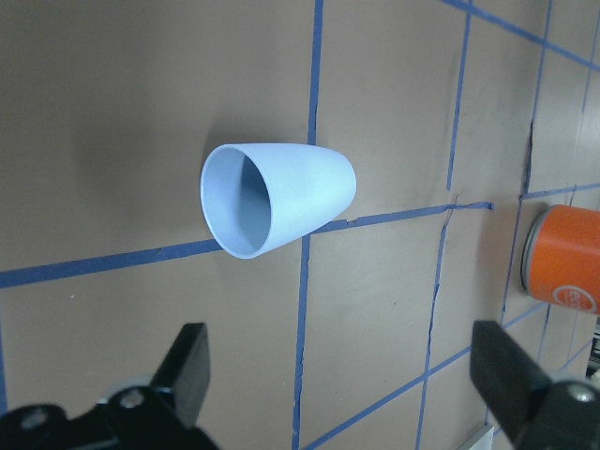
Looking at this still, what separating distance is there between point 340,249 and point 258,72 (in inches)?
7.43

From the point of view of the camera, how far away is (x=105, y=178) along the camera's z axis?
278 mm

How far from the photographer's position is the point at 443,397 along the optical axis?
63.0 centimetres

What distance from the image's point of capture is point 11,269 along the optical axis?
0.823 feet

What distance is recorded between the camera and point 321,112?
396 mm

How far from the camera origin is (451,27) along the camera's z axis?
514mm

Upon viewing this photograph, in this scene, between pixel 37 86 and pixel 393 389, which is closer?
pixel 37 86

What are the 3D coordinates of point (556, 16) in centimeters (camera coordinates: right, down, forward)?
(41.6, -34.4, 70.8)

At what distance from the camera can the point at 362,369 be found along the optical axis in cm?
49.0

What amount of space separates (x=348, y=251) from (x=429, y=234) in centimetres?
15.1

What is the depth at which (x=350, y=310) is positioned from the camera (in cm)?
46.2

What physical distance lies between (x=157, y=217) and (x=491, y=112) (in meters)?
0.500

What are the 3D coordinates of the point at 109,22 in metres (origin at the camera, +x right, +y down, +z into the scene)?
(-0.118, -0.126, 0.266)

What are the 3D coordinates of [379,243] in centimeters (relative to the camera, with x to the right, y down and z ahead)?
(8.5, 1.8, 47.9)

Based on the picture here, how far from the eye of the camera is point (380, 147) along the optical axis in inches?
18.02

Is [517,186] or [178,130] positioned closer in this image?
[178,130]

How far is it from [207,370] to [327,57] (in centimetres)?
32.6

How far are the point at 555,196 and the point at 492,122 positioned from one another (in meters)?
0.304

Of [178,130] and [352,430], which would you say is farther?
[352,430]

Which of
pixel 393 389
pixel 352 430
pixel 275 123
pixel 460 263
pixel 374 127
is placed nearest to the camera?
pixel 275 123

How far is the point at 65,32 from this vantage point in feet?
0.824

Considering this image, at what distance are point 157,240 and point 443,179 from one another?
1.239ft

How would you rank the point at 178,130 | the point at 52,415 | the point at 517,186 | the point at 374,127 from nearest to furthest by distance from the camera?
1. the point at 52,415
2. the point at 178,130
3. the point at 374,127
4. the point at 517,186
